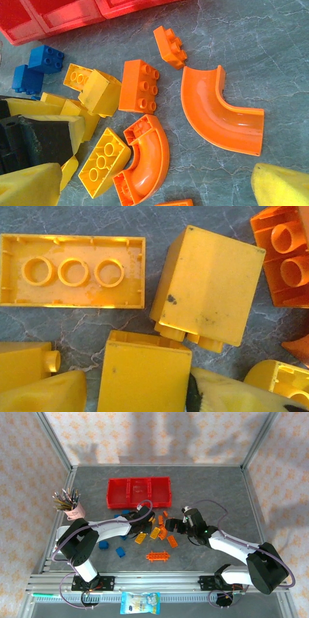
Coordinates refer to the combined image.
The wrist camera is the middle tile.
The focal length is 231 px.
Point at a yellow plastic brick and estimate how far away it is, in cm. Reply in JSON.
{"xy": [142, 400], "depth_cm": 8.3}
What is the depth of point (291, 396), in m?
0.096
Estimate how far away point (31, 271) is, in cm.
10.5
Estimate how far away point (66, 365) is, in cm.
11.3
